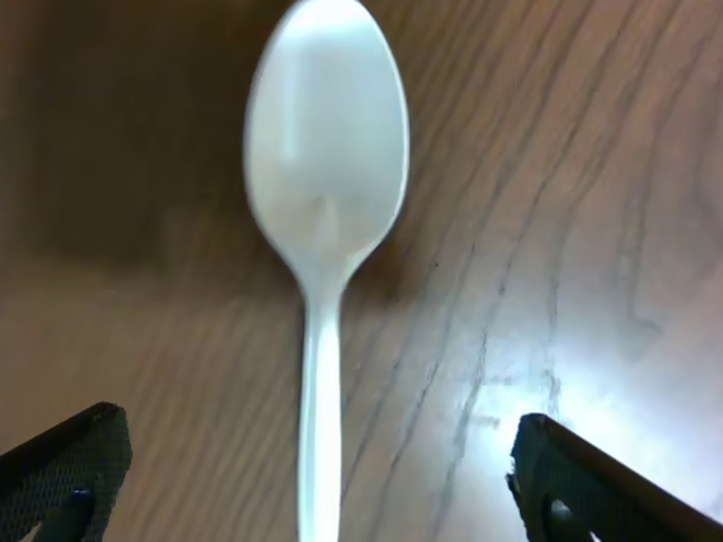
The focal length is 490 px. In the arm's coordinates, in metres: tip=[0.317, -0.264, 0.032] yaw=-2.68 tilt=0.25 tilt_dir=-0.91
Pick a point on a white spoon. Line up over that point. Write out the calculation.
White spoon: pixel (326, 151)
Going straight down, the gripper lands at: (325, 369)
Error right in the picture ≈ 0.000 m
Error up in the picture ≈ 0.058 m
Picture right, in the arm's axes = (cos(yaw), sin(yaw)) = (cos(-2.68), sin(-2.68)) = (-0.895, -0.445)
Picture up, in the arm's axes = (-sin(yaw), cos(yaw)) = (0.445, -0.895)
Move = error right × picture right + error up × picture up = 0.000 × (-0.895, -0.445) + 0.058 × (0.445, -0.895) = (0.026, -0.052) m
Target = tip + move = (0.317, -0.264) + (0.026, -0.052) = (0.343, -0.316) m
Length of the move = √(0.026² + (-0.052)²) = 0.058 m
Lined up before moving (within 0.02 m)? 0.058 ≥ 0.02, so no
